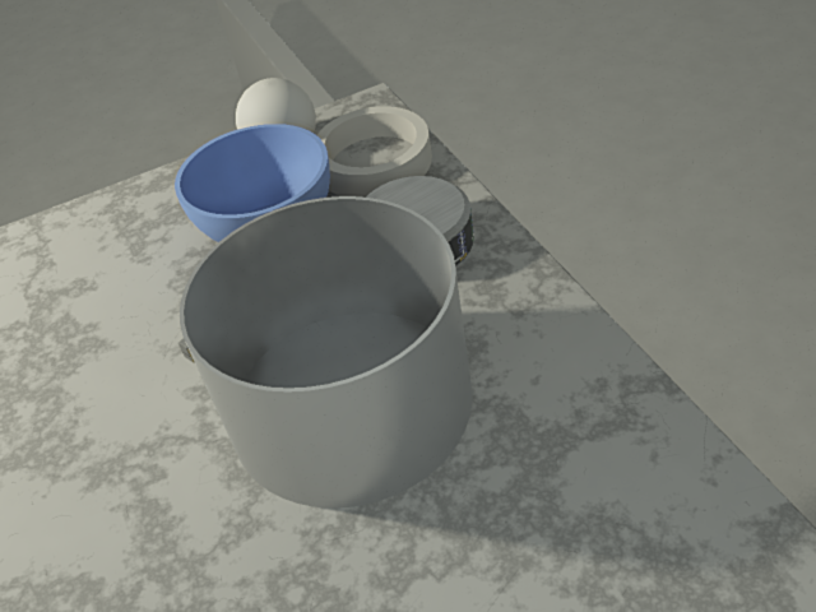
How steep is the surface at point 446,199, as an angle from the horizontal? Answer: 0°
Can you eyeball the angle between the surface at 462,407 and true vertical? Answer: 0°
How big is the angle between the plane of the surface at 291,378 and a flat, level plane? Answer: 0°
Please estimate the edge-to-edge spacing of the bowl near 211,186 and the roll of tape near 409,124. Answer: 1 cm
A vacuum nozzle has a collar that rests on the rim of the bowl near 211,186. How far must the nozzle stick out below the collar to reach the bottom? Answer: 5 cm
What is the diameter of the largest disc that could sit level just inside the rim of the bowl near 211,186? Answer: 11 cm
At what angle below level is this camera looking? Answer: 44°
